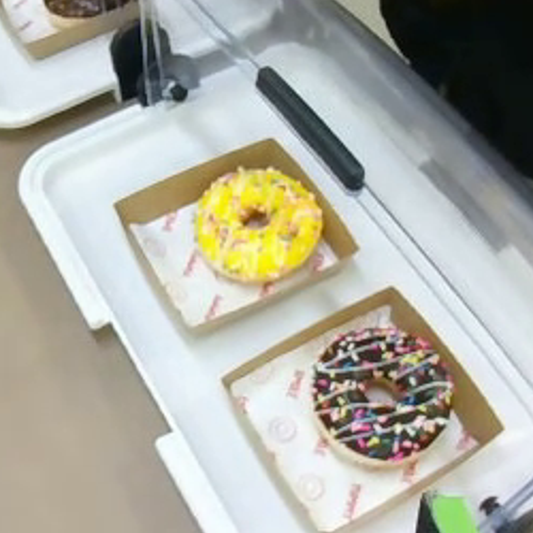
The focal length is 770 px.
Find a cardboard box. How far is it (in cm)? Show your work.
Location: (203, 299)
Opposite edges: (148, 272), (321, 194)
Size in the image = sqrt((321 - 148)^2 + (272 - 194)^2) = 190 px
Real size ≈ 14.3 cm
Depth = focal length * real size / size in the image = 770 * 14.3 / 190 = 58.0 cm
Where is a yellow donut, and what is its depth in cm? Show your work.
Location: (261, 222)
Opposite edges: (197, 225), (320, 225)
Size in the image = 320 - 197 = 123 px
Real size ≈ 9.2 cm
Depth = focal length * real size / size in the image = 770 * 9.2 / 123 = 57.6 cm
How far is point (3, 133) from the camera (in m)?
0.69
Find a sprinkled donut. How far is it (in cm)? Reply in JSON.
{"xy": [380, 435], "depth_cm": 46.4}
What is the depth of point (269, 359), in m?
0.52
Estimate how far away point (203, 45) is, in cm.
66.4
